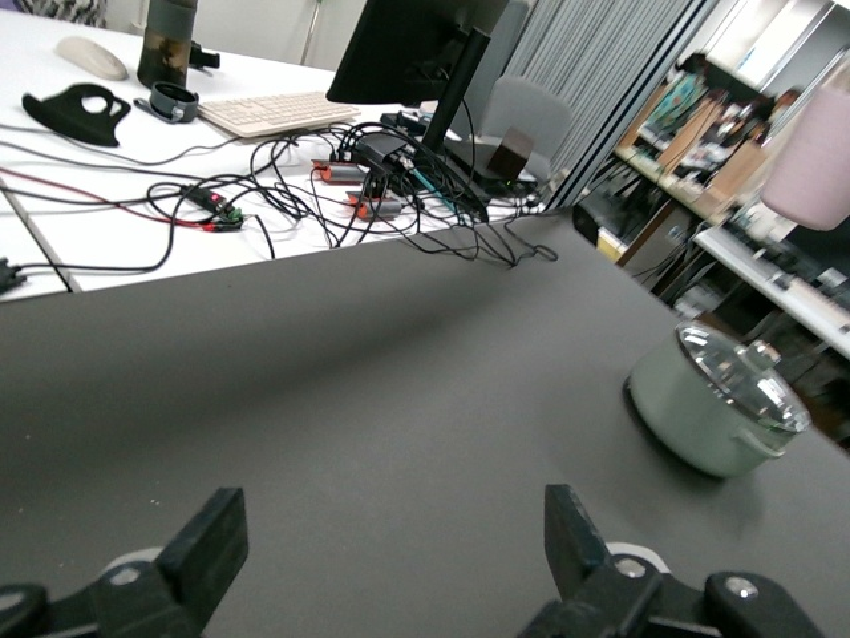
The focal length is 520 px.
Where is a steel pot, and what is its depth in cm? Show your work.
Pixel: (709, 392)
Endpoints: (670, 447), (771, 347)
Apparent span = √((771 - 670)² + (447 - 347)²) = 142 px
Actual span ≈ 21.9 cm
Depth = focal length · actual span / apparent span = 520 · 21.9 / 142 = 80.2 cm
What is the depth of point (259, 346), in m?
0.589
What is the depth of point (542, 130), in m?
2.216
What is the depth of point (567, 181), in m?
1.345
